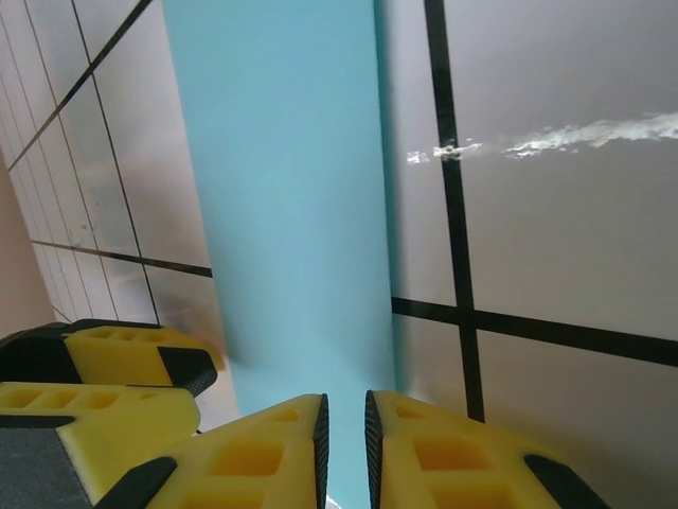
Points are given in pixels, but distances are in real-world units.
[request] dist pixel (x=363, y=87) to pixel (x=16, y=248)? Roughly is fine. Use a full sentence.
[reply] Going straight from pixel (x=363, y=87) to pixel (x=16, y=248) covers 28in.
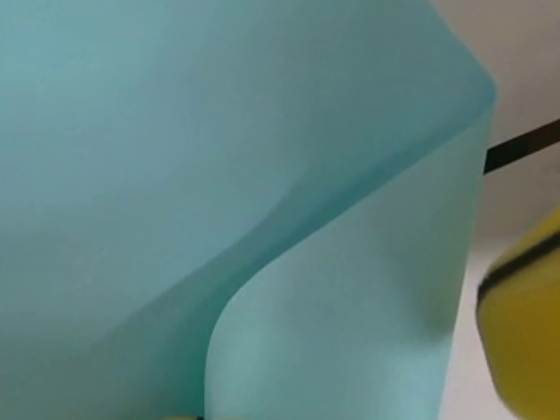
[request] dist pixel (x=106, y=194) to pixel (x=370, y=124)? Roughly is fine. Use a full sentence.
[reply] Going straight from pixel (x=106, y=194) to pixel (x=370, y=124) covers 2in.
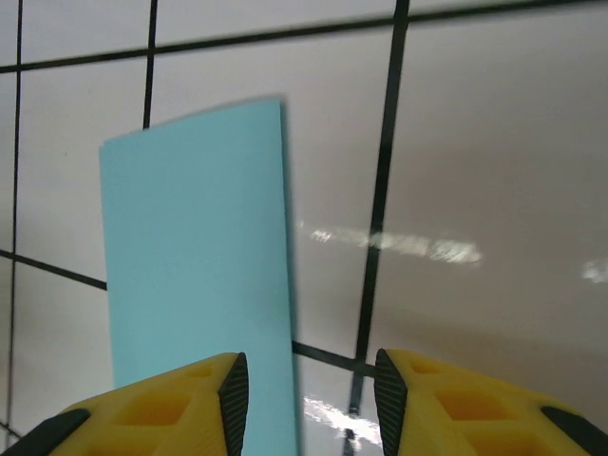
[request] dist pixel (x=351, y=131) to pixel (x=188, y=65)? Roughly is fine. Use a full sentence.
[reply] Going straight from pixel (x=351, y=131) to pixel (x=188, y=65) covers 3in.
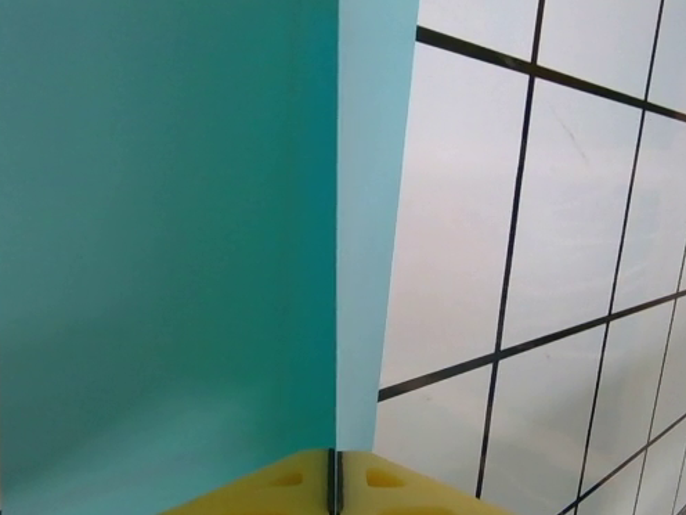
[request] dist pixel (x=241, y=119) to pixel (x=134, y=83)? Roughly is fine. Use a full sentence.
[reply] Going straight from pixel (x=241, y=119) to pixel (x=134, y=83) covers 1in.
